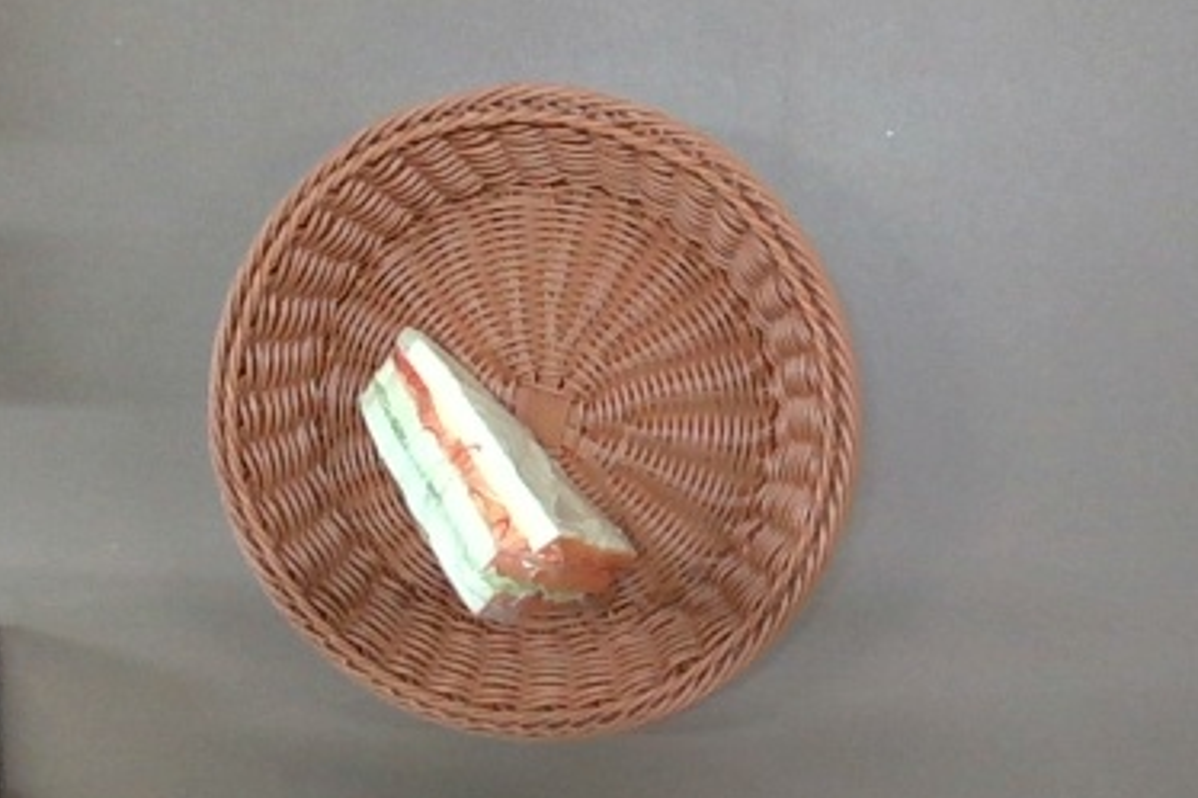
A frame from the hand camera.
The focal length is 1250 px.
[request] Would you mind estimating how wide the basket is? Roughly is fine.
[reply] 11 inches
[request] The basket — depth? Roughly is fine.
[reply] 23 inches
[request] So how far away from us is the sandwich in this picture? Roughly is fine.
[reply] 20 inches
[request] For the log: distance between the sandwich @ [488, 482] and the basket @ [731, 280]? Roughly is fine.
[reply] 6 inches
